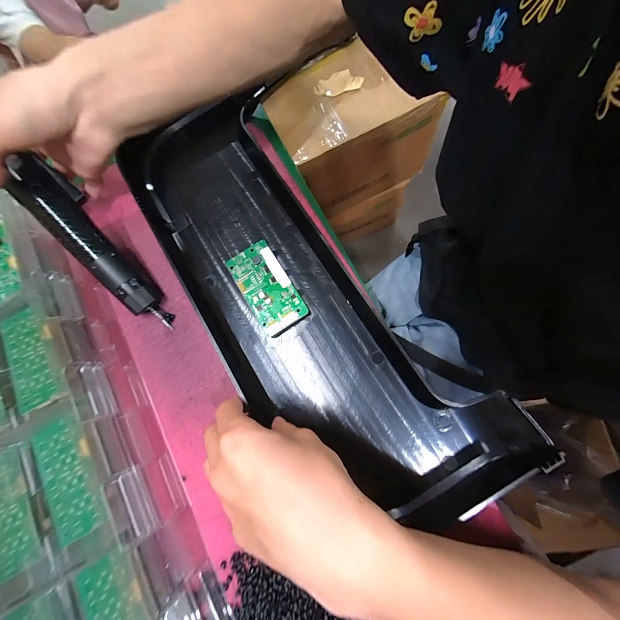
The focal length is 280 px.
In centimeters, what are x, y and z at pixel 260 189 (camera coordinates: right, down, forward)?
(-5.6, -13.6, 31.6)

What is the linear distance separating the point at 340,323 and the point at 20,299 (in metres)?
0.311

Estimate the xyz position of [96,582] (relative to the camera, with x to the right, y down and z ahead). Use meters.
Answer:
(-0.166, 0.211, 0.217)

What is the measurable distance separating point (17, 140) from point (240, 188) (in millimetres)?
175

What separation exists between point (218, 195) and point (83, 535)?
0.334 meters

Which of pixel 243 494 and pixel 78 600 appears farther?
pixel 78 600

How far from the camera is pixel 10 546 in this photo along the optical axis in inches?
9.02

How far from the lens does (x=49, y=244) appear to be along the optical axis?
0.294m

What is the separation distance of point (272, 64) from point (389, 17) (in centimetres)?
10.4

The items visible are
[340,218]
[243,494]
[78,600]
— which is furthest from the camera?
[340,218]

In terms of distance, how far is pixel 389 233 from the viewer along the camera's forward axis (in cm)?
109.8

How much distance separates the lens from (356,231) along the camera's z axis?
3.377ft

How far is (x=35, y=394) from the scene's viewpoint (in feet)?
0.826

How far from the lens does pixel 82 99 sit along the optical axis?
0.197 meters

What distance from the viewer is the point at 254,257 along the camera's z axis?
0.959ft

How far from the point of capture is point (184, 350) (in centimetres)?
29.3

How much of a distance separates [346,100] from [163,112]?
55.8cm

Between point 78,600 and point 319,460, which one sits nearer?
point 319,460

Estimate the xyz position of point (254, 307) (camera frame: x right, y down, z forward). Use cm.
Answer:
(-5.6, -0.2, 28.2)

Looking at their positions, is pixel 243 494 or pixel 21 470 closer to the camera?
pixel 243 494

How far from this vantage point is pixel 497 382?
1.197ft

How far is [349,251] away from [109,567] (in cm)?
102.0

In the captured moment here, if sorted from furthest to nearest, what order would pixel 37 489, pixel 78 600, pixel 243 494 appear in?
pixel 37 489, pixel 78 600, pixel 243 494
